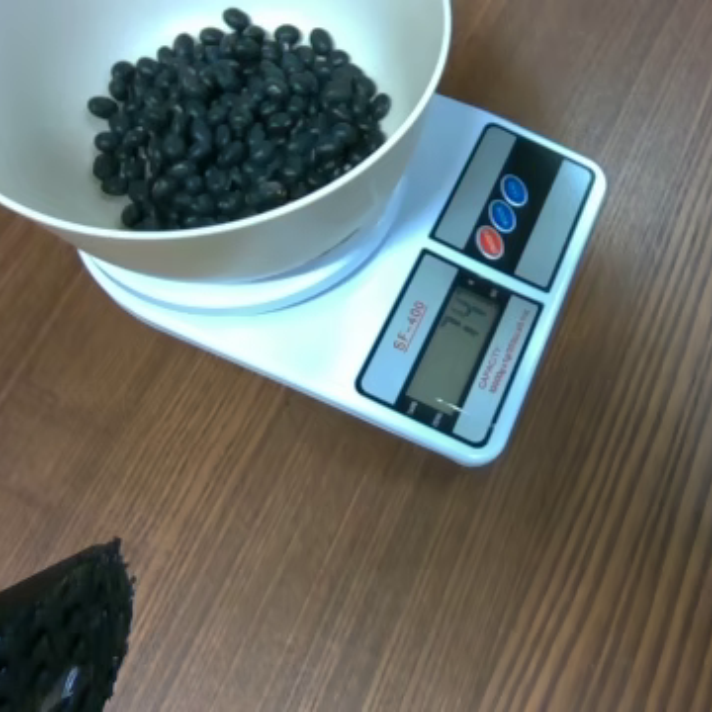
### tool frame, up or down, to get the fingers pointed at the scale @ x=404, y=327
Down.

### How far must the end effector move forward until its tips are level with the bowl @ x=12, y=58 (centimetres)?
~18.3 cm.

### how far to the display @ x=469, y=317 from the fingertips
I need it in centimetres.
~17.5 cm.

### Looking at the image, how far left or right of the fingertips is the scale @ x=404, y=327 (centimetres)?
1.5 cm to the left.

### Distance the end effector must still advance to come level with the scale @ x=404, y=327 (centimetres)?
~16.5 cm.

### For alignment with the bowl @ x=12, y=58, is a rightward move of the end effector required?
No.

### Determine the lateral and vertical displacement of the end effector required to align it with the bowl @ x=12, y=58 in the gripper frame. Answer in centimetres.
15.5 cm to the left, then 6.9 cm up.

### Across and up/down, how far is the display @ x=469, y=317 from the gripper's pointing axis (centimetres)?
1.1 cm to the right, then 2.8 cm down.

